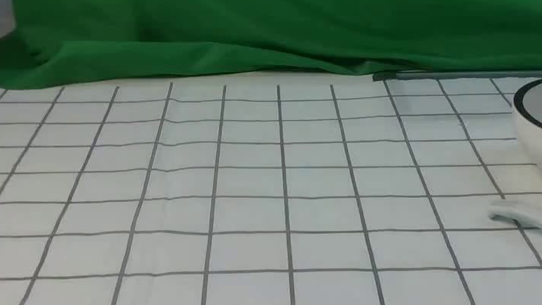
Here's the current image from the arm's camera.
Q1. How much depth separates the spot at pixel (540, 270) from the spot at pixel (541, 180)?
A1. 3.5 in

Q2. How long would a straight line from the spot at pixel (62, 139) to the spot at pixel (82, 121) be?
A2. 1.3 in

Q3. Is the separation between the spot at pixel (82, 121) and the camera under 16 in? Write 1 for yes and 0 for no.
A3. 0

Q4. What is the depth value of the spot at pixel (62, 139)?
A4. 21.3 in

Q5. Estimate how far from the lens the spot at pixel (317, 190) is.
A5. 18.3 in

